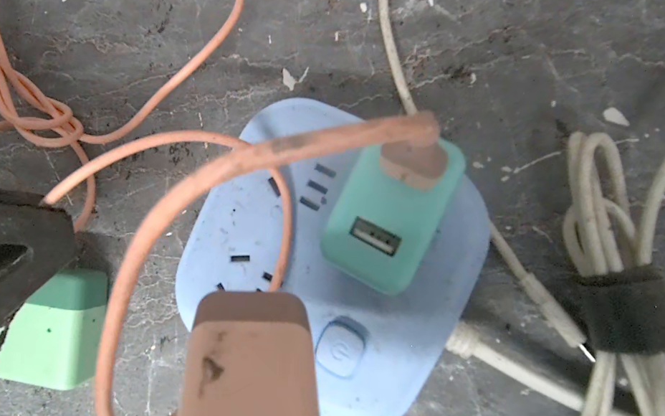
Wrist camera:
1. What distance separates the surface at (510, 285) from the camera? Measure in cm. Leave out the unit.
20
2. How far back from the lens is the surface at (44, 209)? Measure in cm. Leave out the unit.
15
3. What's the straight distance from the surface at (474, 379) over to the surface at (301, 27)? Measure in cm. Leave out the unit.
15
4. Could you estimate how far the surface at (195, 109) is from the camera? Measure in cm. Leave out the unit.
21
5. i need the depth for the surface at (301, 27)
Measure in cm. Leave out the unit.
21
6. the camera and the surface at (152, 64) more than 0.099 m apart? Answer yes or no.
Yes.
